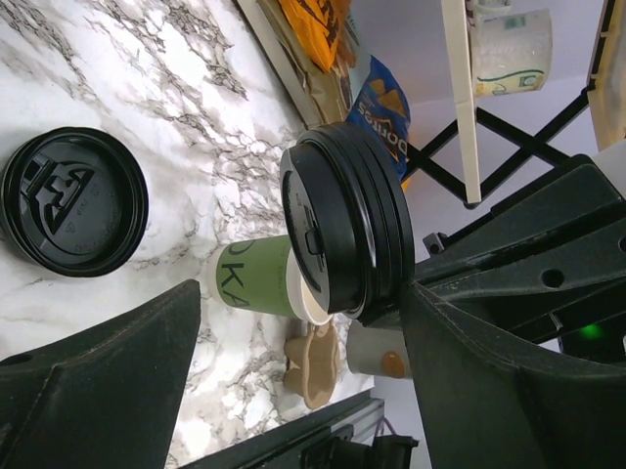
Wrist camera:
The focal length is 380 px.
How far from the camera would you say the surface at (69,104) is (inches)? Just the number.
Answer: 9.9
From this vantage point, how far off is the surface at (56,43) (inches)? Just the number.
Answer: 9.7
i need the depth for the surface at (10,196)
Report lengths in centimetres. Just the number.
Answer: 20.1
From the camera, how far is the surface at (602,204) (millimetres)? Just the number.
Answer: 163
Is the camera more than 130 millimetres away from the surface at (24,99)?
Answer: yes
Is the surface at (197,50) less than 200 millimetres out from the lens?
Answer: no
